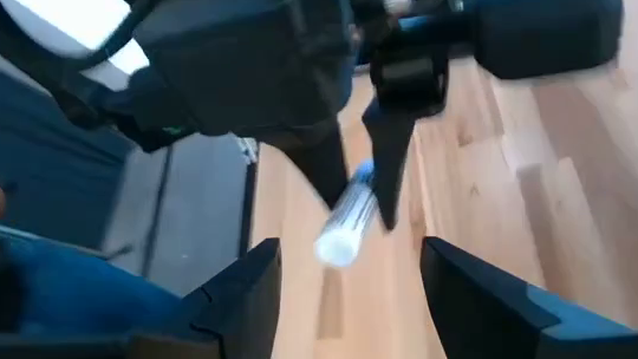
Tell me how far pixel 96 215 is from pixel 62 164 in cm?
34.2

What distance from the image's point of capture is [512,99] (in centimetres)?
37.3

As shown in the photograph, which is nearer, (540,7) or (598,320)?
(598,320)

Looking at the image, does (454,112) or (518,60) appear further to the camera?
(454,112)

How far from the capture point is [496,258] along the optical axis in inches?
12.61

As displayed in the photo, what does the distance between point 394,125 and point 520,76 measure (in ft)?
0.159

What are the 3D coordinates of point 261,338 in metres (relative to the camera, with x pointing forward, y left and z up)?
(0.081, 0.012, -0.034)

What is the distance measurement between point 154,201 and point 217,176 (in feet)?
1.674

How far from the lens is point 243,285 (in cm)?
7.4

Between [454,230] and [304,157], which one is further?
[454,230]

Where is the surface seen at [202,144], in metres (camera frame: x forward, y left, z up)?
(2.142, 0.651, 0.194)

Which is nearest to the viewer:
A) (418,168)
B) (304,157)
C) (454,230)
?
(304,157)

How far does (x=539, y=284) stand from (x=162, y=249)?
193.3 centimetres

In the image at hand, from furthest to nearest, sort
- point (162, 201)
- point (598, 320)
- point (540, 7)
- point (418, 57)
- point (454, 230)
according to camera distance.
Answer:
point (162, 201)
point (454, 230)
point (418, 57)
point (540, 7)
point (598, 320)

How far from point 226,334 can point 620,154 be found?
0.355 m

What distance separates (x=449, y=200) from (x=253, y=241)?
0.811ft

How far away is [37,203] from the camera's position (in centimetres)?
201.0

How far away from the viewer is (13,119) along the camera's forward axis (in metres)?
2.015

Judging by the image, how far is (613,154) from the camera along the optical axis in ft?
1.001

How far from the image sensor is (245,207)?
1.699 ft

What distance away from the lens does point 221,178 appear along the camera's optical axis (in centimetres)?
191.4

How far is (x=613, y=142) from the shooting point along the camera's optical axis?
0.308 metres

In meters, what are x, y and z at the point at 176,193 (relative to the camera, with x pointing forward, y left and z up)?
(2.092, 0.781, -0.075)
